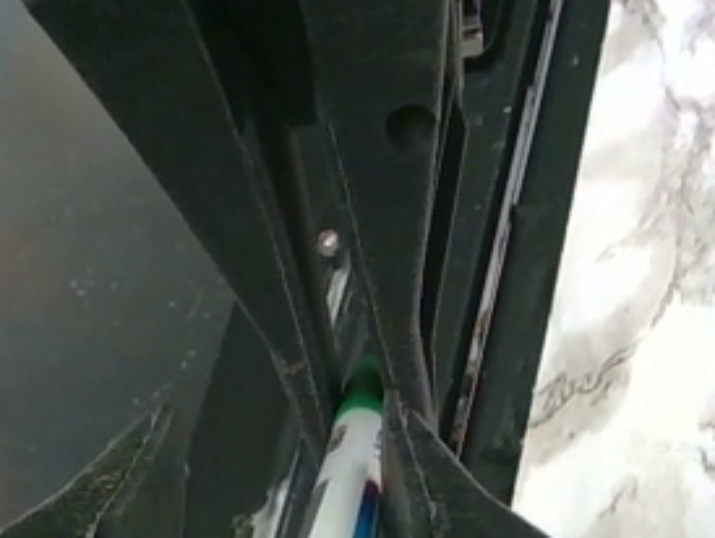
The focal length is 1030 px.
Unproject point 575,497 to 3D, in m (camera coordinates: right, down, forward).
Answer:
(0.071, 0.075, 0.336)

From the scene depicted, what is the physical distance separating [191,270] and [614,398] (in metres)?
0.233

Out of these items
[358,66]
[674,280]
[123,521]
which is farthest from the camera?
[674,280]

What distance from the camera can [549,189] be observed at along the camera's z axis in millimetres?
408

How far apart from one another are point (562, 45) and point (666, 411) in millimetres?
177

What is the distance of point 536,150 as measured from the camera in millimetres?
421

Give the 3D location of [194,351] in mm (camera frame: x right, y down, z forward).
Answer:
(-76, 38, 475)

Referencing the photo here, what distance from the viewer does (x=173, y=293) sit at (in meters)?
0.503

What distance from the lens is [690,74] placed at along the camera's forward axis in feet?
1.278

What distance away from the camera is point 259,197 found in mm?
168

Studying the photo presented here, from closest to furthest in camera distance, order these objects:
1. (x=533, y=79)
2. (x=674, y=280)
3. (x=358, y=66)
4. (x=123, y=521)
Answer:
(x=123, y=521) → (x=358, y=66) → (x=674, y=280) → (x=533, y=79)

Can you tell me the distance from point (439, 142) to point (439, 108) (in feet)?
0.036

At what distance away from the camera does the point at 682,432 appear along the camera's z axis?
1.069ft

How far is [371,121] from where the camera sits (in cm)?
15.8

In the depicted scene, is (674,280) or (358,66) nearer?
(358,66)

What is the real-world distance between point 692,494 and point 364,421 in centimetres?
17.7

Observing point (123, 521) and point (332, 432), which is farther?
point (332, 432)

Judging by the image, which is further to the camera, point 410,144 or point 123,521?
point 410,144

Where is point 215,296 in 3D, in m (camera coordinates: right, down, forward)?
(-0.068, 0.013, 0.484)

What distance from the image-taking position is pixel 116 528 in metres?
0.097

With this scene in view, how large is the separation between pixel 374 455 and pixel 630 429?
0.199m

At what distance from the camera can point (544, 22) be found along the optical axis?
452mm

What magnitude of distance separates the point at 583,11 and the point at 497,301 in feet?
0.449
